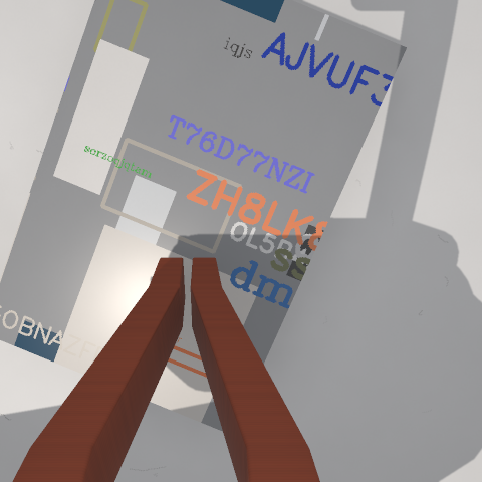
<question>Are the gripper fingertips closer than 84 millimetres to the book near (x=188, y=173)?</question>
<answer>yes</answer>
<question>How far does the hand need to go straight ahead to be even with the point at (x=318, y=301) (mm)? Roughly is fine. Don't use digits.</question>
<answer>twenty-two millimetres</answer>
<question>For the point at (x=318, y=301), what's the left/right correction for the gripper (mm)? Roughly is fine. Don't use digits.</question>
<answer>sixty-three millimetres to the right</answer>
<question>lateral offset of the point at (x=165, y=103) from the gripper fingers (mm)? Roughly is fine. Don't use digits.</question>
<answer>eleven millimetres to the left</answer>
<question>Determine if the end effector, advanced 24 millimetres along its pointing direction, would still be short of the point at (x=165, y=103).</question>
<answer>yes</answer>
